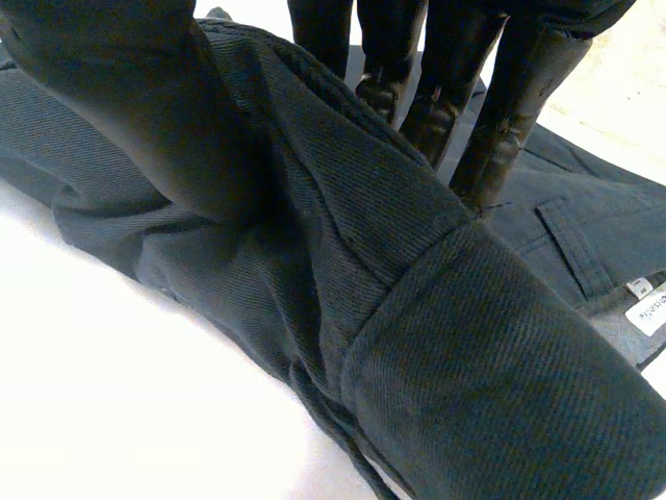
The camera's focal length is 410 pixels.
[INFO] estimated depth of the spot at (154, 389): 145 mm
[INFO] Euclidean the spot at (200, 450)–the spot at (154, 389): 28 mm
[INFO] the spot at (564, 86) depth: 621 mm
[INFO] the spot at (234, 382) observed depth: 152 mm
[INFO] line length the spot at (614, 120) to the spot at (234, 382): 665 mm
